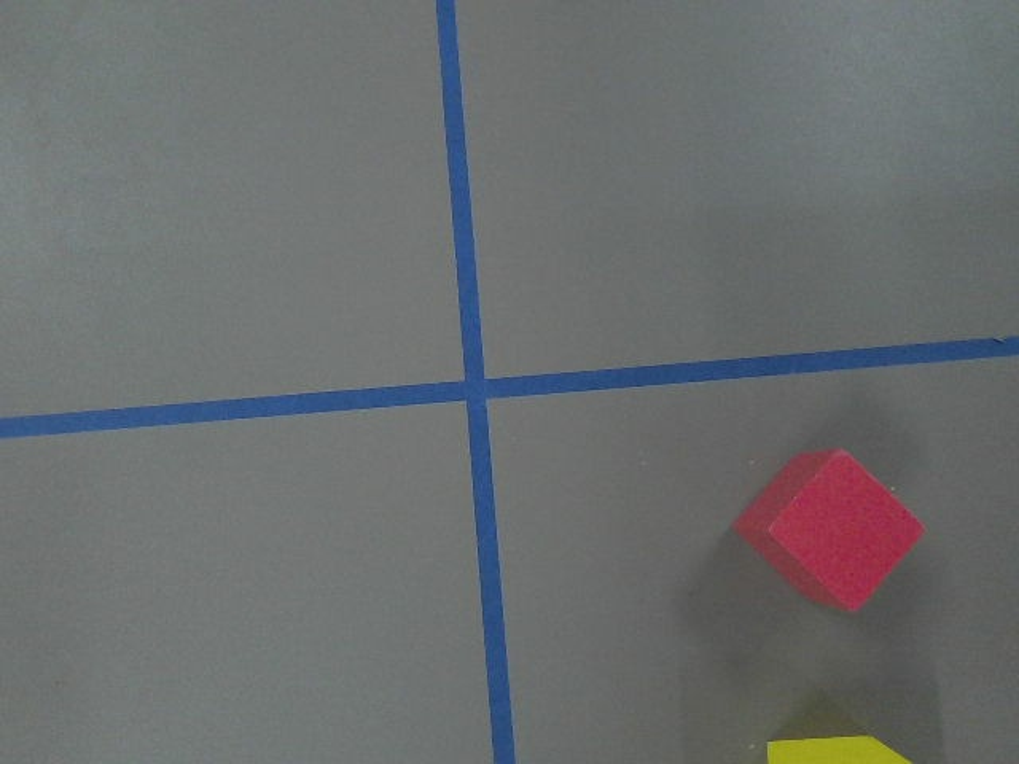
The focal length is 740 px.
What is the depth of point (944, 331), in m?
0.38
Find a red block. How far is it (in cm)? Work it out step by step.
Location: (825, 524)
Edges: (775, 477), (884, 577)
Apparent span = sqrt((884 - 775)**2 + (577 - 477)**2) = 148 px
Physical span ~ 6.4 cm
Depth = focal length * physical span / apparent span = 740 * 6.4 / 148 = 32.0 cm
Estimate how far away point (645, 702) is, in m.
0.35
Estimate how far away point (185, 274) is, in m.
0.38
